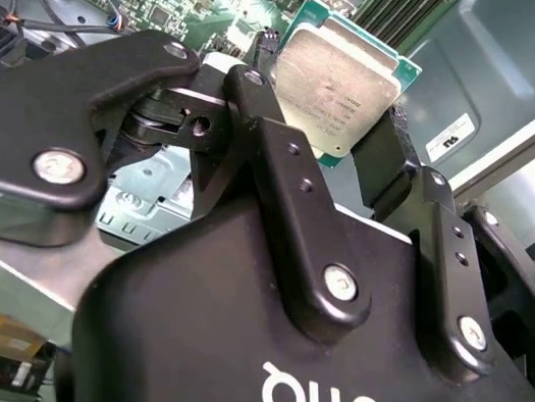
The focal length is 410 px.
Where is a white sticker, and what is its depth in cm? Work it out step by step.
Location: (439, 146)
Endpoints: (428, 156), (471, 121)
Size in the image = √((471 − 428)² + (156 − 121)²) = 55 px
Physical size ≈ 3.0 cm
Distance from the camera = focal length × physical size ÷ size in the image = 410 × 3.0 ÷ 55 = 22.4 cm
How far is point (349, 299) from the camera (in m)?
0.066
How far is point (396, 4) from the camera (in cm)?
28.2
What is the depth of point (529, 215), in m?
0.359
